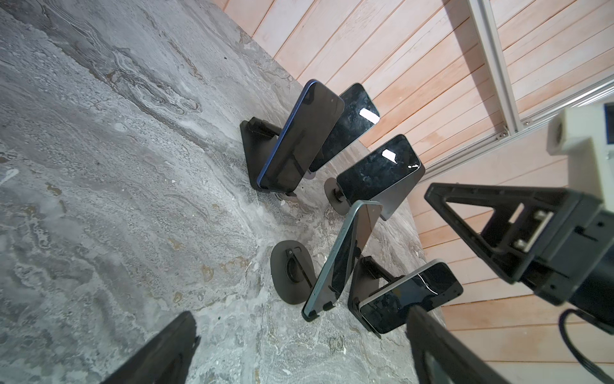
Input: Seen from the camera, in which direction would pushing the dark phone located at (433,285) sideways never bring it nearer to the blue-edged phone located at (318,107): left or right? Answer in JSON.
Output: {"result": "right"}
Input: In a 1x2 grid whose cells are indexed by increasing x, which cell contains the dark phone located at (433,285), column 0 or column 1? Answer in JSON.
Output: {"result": "column 1"}
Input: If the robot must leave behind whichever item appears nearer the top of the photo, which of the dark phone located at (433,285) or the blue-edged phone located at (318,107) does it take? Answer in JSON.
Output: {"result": "the dark phone"}
